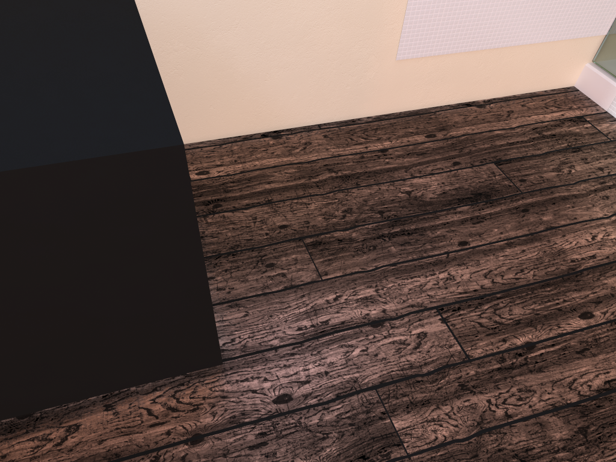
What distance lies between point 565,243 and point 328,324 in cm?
93

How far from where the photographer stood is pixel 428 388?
1.49 meters

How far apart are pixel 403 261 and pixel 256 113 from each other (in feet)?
2.94

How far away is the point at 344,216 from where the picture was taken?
1.94 metres

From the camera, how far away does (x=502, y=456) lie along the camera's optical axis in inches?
54.2

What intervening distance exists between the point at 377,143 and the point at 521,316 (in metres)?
0.96

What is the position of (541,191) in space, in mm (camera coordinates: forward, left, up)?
(2089, -916, 238)

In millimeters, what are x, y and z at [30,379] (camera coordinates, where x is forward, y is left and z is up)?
(1259, 654, -300)

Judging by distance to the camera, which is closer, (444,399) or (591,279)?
(444,399)

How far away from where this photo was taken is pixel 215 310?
1.63 m

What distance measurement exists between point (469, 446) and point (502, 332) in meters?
0.39

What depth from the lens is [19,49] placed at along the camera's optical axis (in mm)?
1044

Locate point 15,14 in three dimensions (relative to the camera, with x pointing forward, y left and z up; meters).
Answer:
(1.15, 0.63, 0.51)

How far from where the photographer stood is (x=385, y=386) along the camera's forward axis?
149 cm

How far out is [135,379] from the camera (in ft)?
4.67

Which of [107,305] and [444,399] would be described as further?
[444,399]

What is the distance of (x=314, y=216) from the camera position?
1930 millimetres

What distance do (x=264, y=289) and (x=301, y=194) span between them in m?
0.48

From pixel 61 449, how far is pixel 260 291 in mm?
691

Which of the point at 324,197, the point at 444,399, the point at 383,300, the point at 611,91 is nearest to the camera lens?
the point at 444,399

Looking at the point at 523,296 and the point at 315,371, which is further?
the point at 523,296

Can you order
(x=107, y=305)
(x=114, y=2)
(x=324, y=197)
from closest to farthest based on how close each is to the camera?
(x=107, y=305) → (x=114, y=2) → (x=324, y=197)

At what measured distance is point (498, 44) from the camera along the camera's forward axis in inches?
91.4
